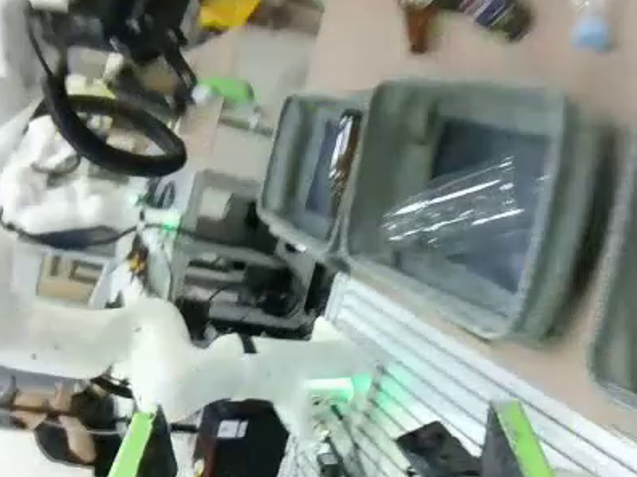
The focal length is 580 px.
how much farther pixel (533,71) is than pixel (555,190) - 5.8 inches
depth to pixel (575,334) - 18.8 inches
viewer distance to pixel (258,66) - 97.7 inches
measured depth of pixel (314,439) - 38.8 inches
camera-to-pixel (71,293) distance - 118.9 inches
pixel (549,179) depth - 17.0 inches
